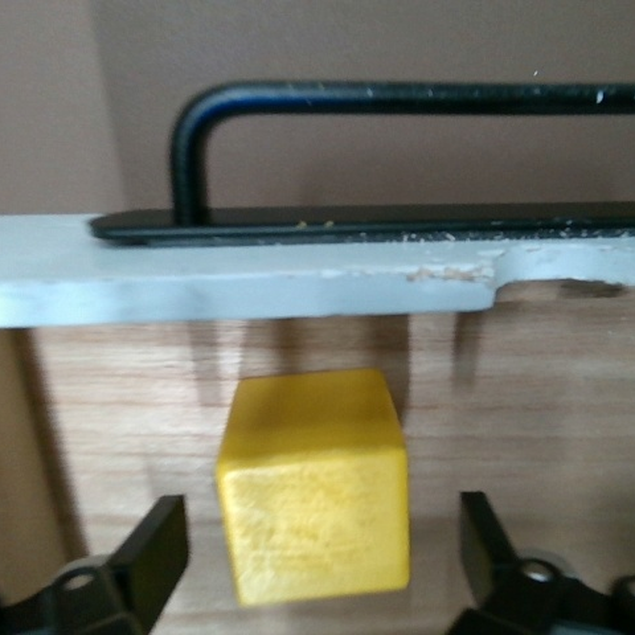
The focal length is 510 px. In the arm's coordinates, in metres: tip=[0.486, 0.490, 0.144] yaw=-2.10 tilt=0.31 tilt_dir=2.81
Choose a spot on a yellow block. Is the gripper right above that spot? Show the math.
Yellow block: at (311, 468)
Going straight down, the gripper lands at: (324, 505)
Error right in the picture ≈ -0.003 m
Error up in the picture ≈ 0.031 m
Picture right, in the arm's axes = (cos(yaw), sin(yaw)) = (cos(-2.10), sin(-2.10)) = (-0.505, -0.863)
Picture up, in the arm's axes = (-sin(yaw), cos(yaw)) = (0.863, -0.505)
Move = error right * picture right + error up * picture up = -0.003 * (-0.505, -0.863) + 0.031 * (0.863, -0.505) = (0.028, -0.013) m
New position = tip + move = (0.486, 0.490) + (0.028, -0.013) = (0.514, 0.477) m
Length of the move = sqrt(0.028^2 + (-0.013)^2) = 0.031 m
Lined up (within 0.02 m)? 0.031 >= 0.02, so no
